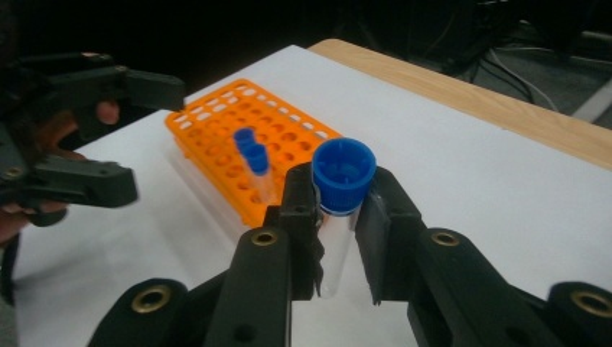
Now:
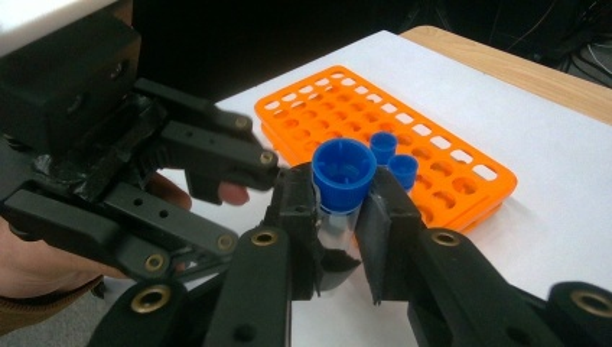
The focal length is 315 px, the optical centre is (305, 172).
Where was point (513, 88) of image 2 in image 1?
[394, 88]
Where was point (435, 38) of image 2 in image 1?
[339, 50]
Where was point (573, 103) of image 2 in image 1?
[443, 97]
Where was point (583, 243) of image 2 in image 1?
[435, 206]
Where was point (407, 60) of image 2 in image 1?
[312, 70]
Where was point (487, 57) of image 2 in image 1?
[380, 63]
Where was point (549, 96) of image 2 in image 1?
[425, 92]
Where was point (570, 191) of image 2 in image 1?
[430, 167]
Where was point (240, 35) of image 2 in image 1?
[170, 57]
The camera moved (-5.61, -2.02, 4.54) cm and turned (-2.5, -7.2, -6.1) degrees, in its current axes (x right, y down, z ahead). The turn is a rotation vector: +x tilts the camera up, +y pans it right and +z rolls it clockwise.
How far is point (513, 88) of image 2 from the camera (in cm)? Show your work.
In image 1: (394, 88)
Lens distortion: small
Without the rotation = (394, 88) rotated by (2.5, 7.2, 6.1) degrees = (450, 82)
Disparity in x = 450 - 513 = -63 px
Pixels from centre = 450 - 305 = 145 px
Depth = (focal length · move right - pixels from centre · move ahead) / disparity = (315 · (-5.61) - 145 · 4.54) / (-63) = (-1767.15 - 658.3) / (-63) = -2425.45 / (-63) = 38.5 cm
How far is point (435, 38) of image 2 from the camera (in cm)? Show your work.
In image 1: (339, 50)
Lens distortion: small
Without the rotation = (339, 50) rotated by (2.5, 7.2, 6.1) degrees = (395, 37)
Disparity in x = 395 - 435 = -40 px
Pixels from centre = 395 - 305 = 90 px
Depth = (focal length · move right - pixels from centre · move ahead) / disparity = (315 · (-5.61) - 90 · 4.54) / (-40) = (-1767.15 - 408.6) / (-40) = -2175.75 / (-40) = 54.4 cm
